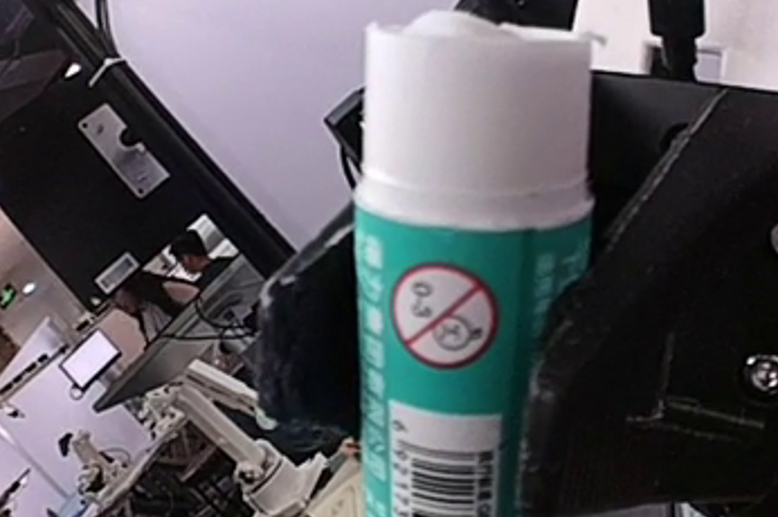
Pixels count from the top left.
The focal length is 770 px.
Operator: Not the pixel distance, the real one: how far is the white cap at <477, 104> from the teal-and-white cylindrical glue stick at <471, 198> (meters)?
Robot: 0.008 meters
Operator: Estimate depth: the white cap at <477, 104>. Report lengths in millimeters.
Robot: 64 millimeters
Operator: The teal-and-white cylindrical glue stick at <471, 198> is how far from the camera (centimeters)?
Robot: 6.5 centimeters
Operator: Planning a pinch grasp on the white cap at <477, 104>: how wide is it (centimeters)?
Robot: 2.0 centimeters
